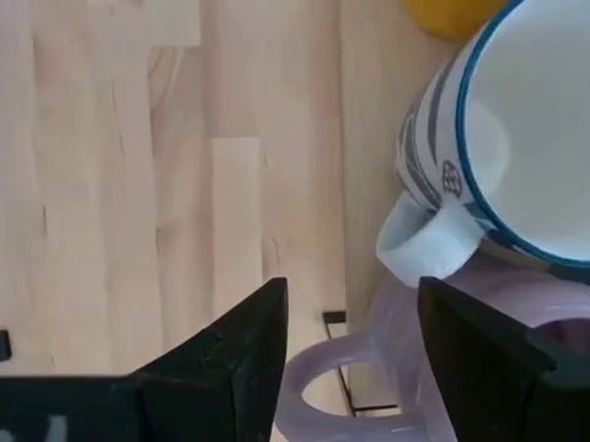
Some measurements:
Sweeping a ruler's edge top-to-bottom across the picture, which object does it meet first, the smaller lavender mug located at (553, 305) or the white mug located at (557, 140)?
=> the white mug
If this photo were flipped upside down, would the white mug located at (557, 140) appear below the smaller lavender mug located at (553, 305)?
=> yes
